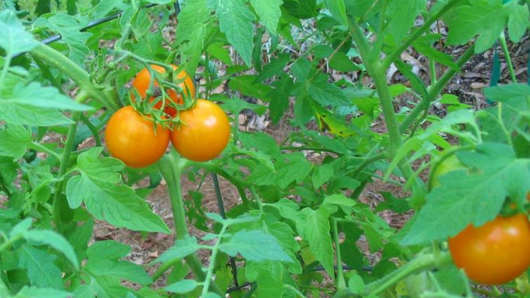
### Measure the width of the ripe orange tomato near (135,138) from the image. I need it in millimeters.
About 54mm, judging by the image.

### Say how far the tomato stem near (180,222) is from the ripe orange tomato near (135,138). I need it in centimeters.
About 13.2cm, straight-line.

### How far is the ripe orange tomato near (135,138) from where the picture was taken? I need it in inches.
The camera is 30.6in from the ripe orange tomato near (135,138).

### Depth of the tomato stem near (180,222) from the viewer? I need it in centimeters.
Its depth is about 87.7cm.

